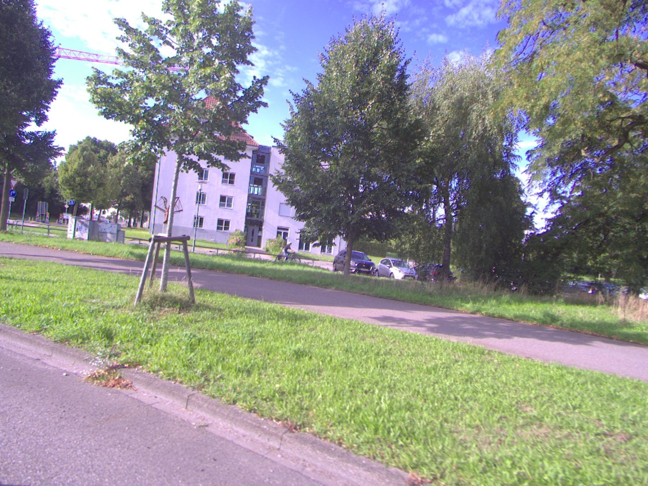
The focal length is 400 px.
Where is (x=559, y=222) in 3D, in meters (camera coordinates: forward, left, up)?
(21.38, -12.49, 1.01)

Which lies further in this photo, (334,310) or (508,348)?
(334,310)

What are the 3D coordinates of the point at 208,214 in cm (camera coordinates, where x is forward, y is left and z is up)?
(4706, 1365, 319)

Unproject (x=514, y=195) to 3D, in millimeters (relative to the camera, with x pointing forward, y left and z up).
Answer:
(17815, -8427, 1994)

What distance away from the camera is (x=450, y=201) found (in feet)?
57.3

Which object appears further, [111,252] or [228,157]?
[111,252]

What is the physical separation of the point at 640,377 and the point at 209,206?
45.3m

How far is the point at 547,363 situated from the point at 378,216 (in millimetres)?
8991

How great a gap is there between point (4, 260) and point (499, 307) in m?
13.8

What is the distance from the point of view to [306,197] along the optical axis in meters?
15.1

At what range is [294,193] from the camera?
1463 centimetres

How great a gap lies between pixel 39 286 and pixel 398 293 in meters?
8.86

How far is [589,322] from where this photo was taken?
397 inches

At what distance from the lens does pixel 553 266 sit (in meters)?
20.0

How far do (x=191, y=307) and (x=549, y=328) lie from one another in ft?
27.1

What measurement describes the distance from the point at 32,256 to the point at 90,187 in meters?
47.5

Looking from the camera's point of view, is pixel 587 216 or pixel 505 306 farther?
pixel 587 216

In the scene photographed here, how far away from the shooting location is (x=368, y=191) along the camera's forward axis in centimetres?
1412

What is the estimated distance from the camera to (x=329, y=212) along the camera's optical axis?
13.8m

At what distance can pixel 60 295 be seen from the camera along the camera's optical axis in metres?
6.67

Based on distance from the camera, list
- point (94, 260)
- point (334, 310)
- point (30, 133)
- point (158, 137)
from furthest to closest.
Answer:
point (30, 133) → point (94, 260) → point (334, 310) → point (158, 137)

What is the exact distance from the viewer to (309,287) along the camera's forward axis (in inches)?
490

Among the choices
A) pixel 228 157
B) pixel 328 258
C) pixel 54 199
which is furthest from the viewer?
pixel 54 199
